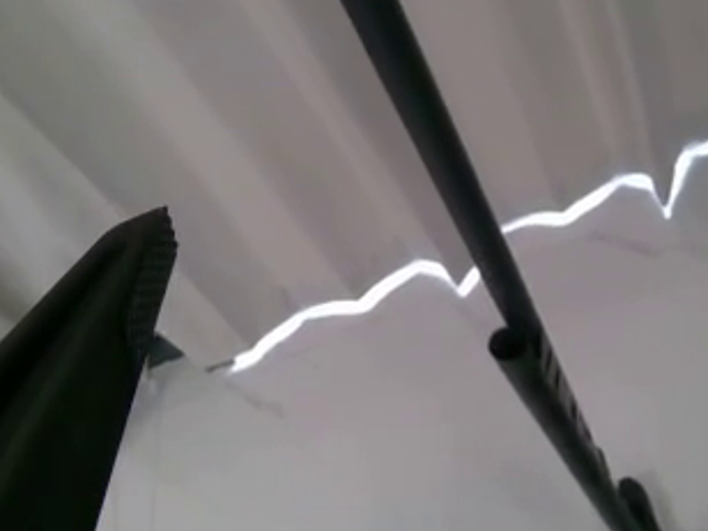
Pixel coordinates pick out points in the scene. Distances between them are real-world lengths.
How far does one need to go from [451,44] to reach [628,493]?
2.334 feet

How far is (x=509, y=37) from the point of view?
44.50 inches

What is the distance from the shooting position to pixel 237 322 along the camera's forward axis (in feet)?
4.906

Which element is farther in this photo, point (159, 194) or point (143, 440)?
point (143, 440)

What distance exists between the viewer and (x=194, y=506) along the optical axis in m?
1.408

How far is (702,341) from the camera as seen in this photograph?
117.0 centimetres

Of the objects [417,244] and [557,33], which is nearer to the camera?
[557,33]

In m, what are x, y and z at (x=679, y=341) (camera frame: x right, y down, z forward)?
(0.530, 0.123, 1.187)

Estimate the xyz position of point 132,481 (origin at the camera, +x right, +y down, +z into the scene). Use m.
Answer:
(-0.430, 0.423, 1.500)

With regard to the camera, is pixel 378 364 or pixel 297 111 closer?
pixel 297 111

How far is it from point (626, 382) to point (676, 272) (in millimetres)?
224

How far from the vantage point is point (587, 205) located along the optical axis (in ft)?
4.594

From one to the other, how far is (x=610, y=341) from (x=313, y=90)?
63.7 centimetres

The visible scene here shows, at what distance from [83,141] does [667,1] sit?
0.912 m

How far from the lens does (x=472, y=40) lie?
1126 mm

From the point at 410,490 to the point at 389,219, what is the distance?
0.470 meters

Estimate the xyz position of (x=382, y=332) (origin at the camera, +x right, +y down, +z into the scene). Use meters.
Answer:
(0.059, 0.128, 1.448)

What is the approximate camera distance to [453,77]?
1.168 meters

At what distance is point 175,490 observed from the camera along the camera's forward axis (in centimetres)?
144.7

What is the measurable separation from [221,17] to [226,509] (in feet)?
2.800

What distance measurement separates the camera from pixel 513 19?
1108 mm
